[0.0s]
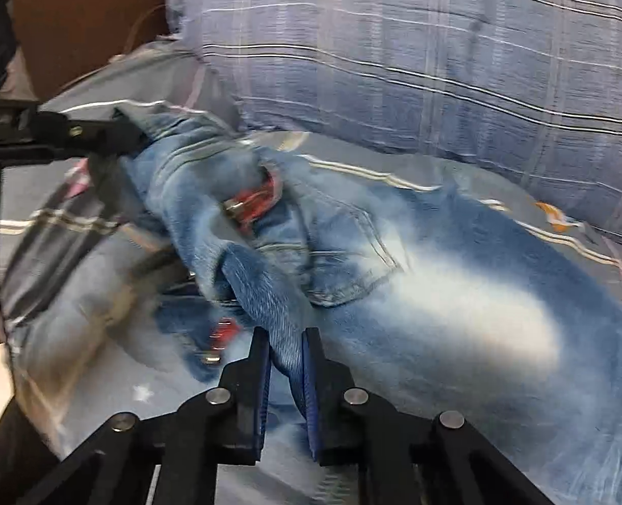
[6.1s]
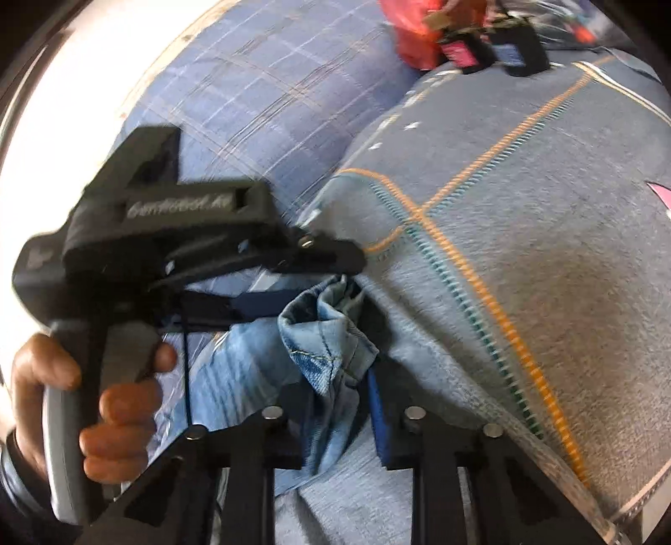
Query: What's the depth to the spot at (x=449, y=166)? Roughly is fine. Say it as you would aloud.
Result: fourteen centimetres
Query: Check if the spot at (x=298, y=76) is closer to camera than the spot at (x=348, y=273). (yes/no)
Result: no
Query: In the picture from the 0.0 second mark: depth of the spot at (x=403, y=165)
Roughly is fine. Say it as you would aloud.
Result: thirty-one centimetres
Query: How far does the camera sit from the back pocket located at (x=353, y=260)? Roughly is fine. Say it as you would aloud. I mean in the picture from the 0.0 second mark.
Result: twenty-one centimetres
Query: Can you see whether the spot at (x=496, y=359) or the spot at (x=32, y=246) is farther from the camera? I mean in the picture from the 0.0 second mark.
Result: the spot at (x=32, y=246)
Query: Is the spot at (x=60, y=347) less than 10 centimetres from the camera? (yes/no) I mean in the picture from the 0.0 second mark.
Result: no
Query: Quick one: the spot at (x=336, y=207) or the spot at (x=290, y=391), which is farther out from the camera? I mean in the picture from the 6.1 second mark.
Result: the spot at (x=336, y=207)
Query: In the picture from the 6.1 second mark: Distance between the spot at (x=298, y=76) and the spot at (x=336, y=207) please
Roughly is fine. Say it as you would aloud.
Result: twenty-seven centimetres
